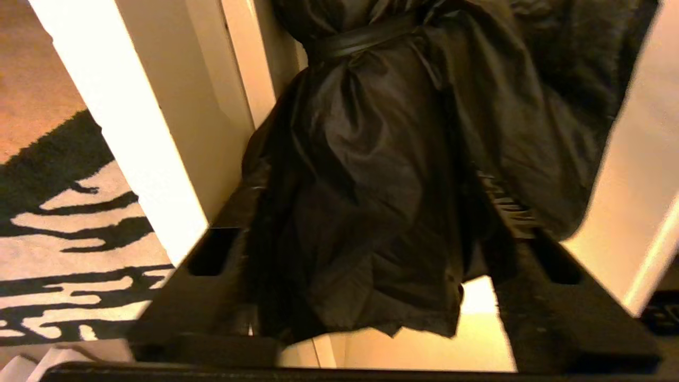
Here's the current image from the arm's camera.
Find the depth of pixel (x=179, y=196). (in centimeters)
approx. 11.0 cm
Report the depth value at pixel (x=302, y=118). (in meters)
approx. 0.153 m
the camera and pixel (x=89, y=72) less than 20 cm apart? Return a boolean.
true
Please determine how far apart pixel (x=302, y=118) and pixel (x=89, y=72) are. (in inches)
approx. 3.2 in
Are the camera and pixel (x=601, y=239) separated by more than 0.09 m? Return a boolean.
true
